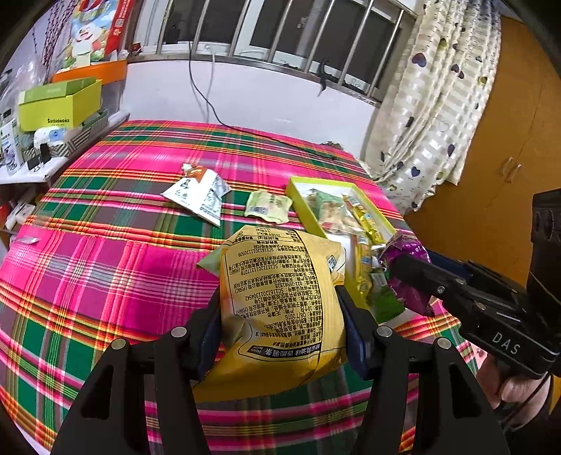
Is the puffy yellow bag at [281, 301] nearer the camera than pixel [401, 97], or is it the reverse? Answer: The puffy yellow bag at [281, 301]
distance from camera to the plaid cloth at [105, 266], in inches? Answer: 7.3 in
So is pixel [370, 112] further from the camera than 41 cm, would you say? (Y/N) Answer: Y
